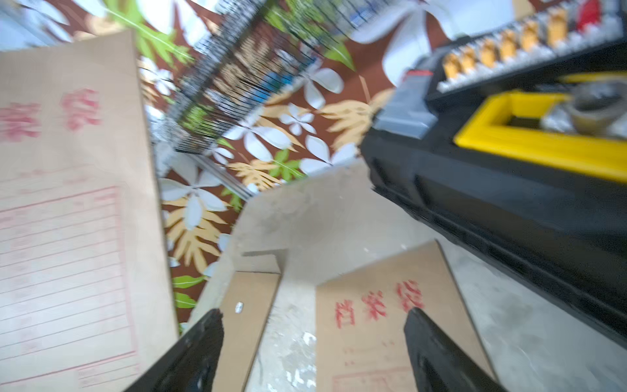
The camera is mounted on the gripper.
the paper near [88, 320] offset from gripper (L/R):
16 cm to the left
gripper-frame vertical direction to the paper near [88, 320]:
down
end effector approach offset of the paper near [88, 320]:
4 cm
